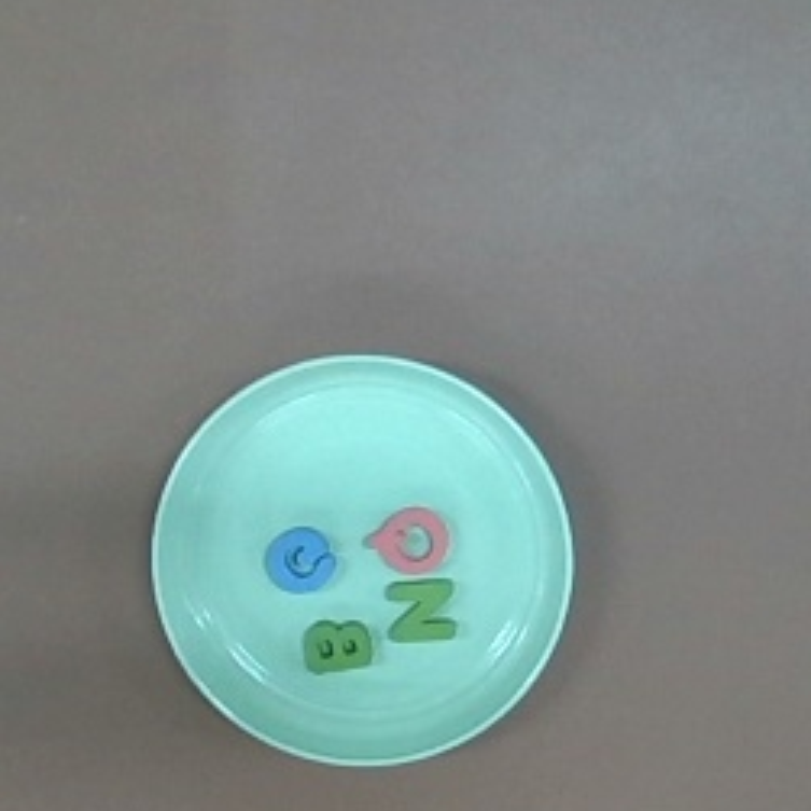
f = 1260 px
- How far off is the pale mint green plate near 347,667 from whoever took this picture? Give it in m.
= 0.615
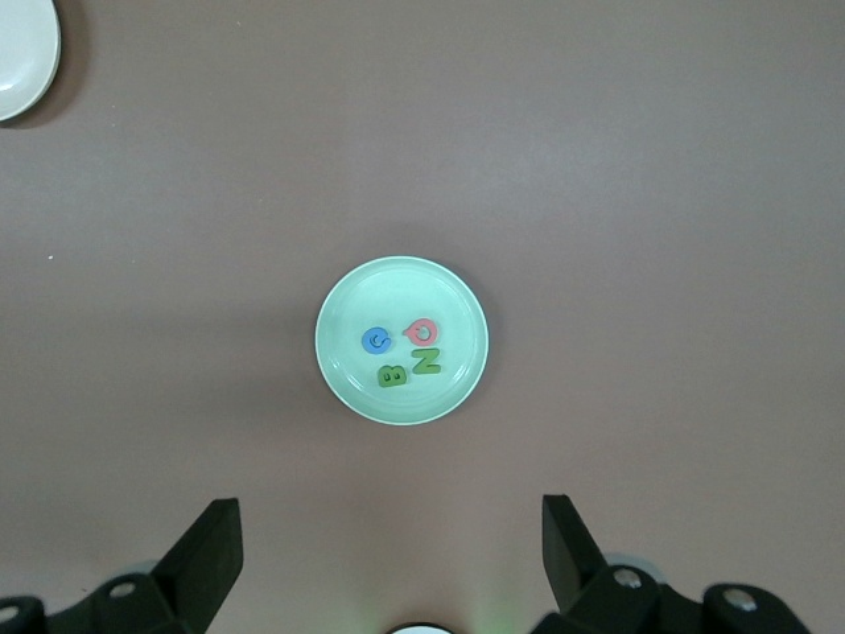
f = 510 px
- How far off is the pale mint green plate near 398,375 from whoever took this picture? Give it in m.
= 0.610
